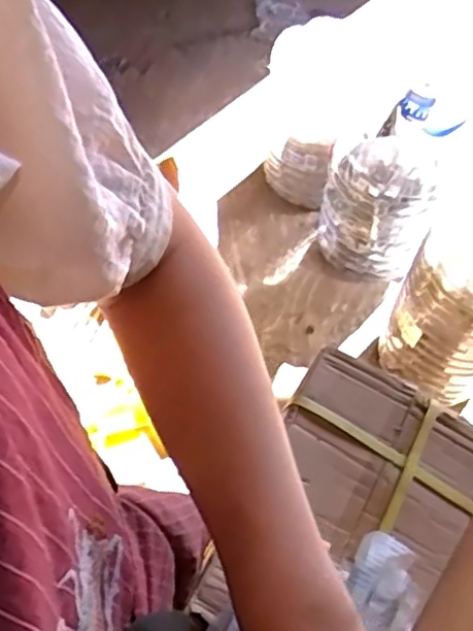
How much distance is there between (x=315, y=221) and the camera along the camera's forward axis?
156.6 cm

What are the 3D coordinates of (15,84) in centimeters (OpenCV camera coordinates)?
(-7.0, -7.4, 22.3)

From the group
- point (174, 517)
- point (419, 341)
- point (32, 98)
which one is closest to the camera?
point (32, 98)

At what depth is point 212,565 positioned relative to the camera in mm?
653

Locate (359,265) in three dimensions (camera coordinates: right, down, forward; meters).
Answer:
(0.256, -0.104, 1.412)

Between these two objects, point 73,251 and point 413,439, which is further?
point 413,439

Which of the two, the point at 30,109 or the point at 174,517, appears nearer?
the point at 30,109

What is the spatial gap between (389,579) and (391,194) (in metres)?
0.79

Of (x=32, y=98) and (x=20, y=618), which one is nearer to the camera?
(x=20, y=618)

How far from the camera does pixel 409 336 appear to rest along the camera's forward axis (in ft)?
3.93

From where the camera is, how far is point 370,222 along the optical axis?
1.29 m

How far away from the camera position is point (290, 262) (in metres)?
1.55

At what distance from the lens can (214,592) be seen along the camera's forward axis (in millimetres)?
643

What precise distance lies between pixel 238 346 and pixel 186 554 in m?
0.29

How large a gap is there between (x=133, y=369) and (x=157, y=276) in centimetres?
5.2

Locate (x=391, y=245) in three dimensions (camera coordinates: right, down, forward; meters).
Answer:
(0.315, -0.141, 1.378)

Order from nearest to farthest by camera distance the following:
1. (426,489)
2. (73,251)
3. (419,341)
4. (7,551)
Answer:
(7,551), (73,251), (426,489), (419,341)

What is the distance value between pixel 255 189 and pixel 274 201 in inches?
2.76

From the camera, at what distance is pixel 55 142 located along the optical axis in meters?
0.23

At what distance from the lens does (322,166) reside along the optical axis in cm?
147.0

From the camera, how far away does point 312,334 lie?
1.47 m

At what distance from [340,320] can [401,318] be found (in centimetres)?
25.3

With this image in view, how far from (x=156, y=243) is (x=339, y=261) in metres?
1.15
